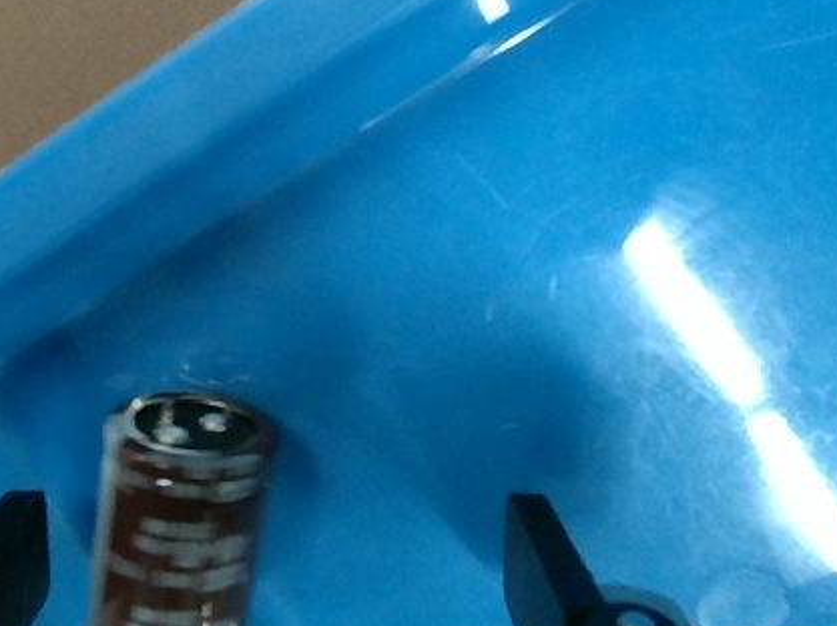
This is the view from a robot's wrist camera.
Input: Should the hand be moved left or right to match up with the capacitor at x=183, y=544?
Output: Left.
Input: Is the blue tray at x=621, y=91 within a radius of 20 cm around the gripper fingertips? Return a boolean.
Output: True
